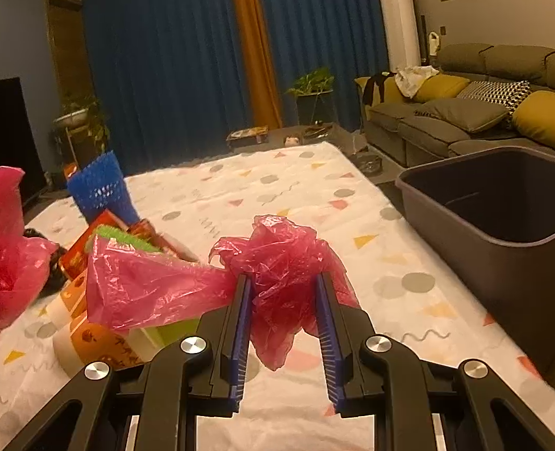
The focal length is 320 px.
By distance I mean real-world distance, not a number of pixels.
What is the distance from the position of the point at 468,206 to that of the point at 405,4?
3.28m

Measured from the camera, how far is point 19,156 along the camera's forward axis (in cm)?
155.1

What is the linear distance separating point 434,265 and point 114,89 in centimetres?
364.9

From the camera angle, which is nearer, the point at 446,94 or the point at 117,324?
the point at 117,324

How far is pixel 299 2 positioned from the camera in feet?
9.17

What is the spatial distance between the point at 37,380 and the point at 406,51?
11.734 feet

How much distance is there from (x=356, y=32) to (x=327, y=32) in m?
0.33

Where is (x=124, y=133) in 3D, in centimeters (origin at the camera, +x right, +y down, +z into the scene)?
(-170.6, -99.9, 320.0)

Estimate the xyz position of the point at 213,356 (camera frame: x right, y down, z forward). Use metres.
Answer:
(-0.016, 0.033, 0.076)

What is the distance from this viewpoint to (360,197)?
46.1 centimetres

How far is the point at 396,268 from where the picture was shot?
1.007ft

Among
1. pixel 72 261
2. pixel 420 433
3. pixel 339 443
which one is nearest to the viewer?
pixel 420 433

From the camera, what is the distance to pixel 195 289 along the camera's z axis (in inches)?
4.55

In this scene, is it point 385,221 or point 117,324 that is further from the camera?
point 385,221

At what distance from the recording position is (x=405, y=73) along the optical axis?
247.6 centimetres

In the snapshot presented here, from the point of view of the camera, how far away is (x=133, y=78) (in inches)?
116.75

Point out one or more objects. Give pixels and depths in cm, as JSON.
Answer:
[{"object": "dark grey bin", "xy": [515, 210], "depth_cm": 39.5}]

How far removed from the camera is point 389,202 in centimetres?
43.6
